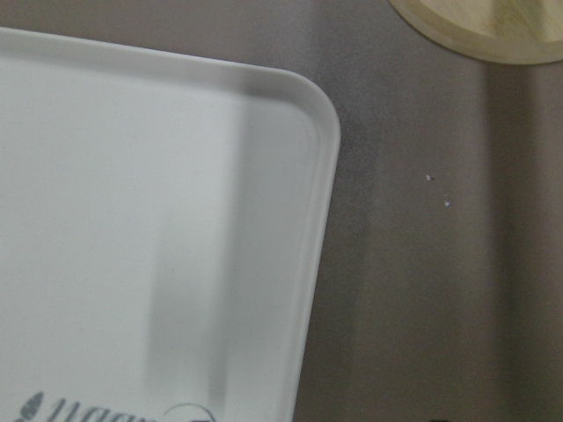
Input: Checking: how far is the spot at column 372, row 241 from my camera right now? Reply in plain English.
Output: The picture puts the spot at column 372, row 241 at a depth of 19.0 centimeters.
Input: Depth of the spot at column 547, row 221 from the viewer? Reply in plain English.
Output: The camera's distance to the spot at column 547, row 221 comes out to 18.9 centimeters.
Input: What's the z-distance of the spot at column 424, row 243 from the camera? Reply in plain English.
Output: Looking through the camera, the spot at column 424, row 243 is about 18.9 centimeters away.
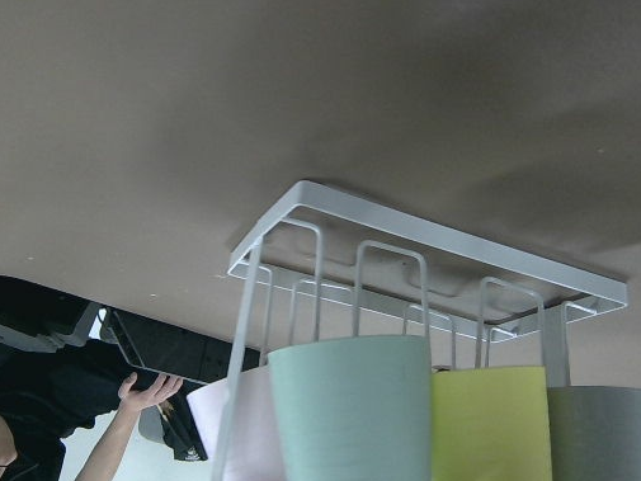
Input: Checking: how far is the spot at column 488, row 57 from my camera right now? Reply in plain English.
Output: The picture puts the spot at column 488, row 57 at a depth of 20.5 centimeters.
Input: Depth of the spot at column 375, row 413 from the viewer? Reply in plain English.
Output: The camera's distance to the spot at column 375, row 413 comes out to 24.6 centimeters.
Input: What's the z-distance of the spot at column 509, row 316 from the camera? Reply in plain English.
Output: Looking through the camera, the spot at column 509, row 316 is about 44.7 centimeters away.
